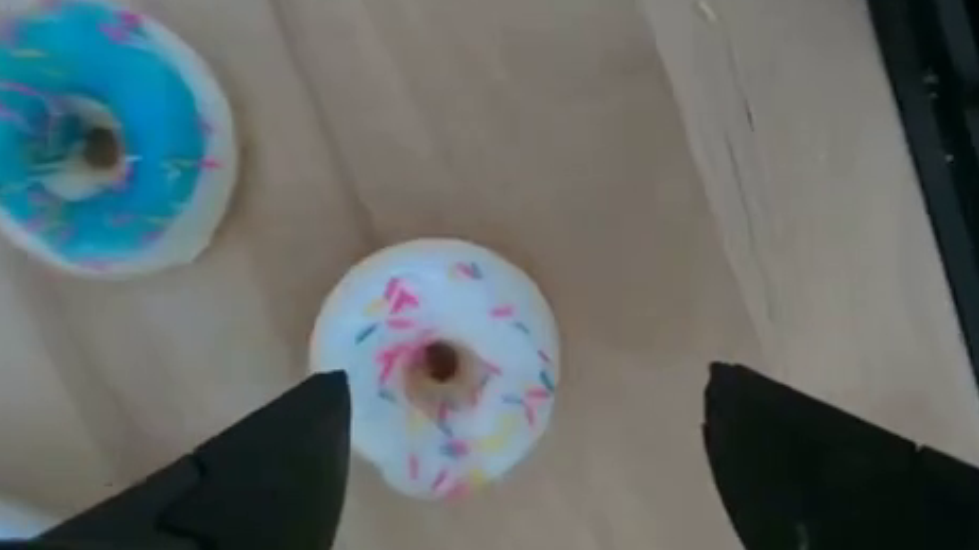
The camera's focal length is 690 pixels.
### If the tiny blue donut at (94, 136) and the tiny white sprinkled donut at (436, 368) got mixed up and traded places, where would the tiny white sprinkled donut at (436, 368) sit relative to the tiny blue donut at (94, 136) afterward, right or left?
Left

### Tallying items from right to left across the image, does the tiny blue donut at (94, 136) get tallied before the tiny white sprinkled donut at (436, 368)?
No

